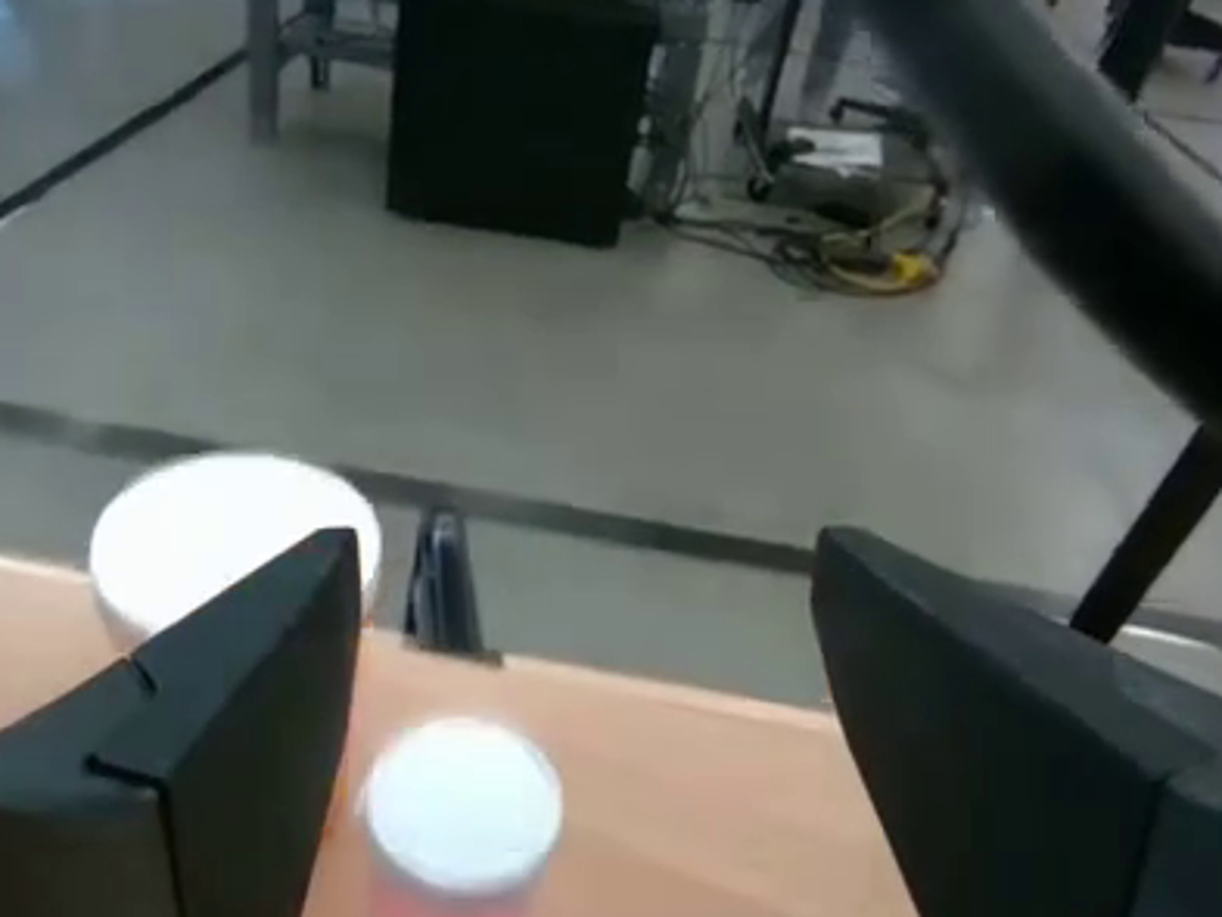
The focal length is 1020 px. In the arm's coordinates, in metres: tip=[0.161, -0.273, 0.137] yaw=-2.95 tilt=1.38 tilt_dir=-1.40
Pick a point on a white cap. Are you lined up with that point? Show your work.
White cap: pixel (458, 837)
Going straight down, the gripper lands at: (562, 836)
Gap right in the picture ~ -0.014 m
Gap up in the picture ~ -0.001 m
Picture right, in the arm's axes = (cos(yaw), sin(yaw)) = (cos(-2.95), sin(-2.95)) = (-0.982, -0.190)
Picture up, in the arm's axes = (-sin(yaw), cos(yaw)) = (0.190, -0.982)
Move = gap right * picture right + gap up * picture up = -0.014 * (-0.982, -0.190) + (-0.001) * (0.190, -0.982) = (0.014, 0.004) m
New position = tip + move = (0.161, -0.273) + (0.014, 0.004) = (0.175, -0.269) m
Distance to move = sqrt(0.014**2 + 0.004**2) = 0.015 m
Lined up (within 0.02 m)? 0.015 < 0.02, so yes
